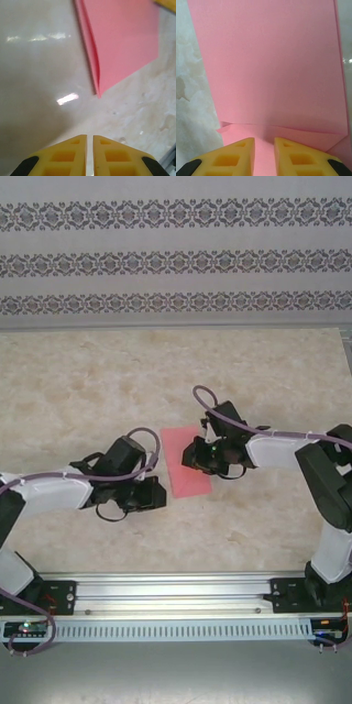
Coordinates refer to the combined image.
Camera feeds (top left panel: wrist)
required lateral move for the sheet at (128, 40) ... right
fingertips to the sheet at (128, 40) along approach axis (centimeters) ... 6
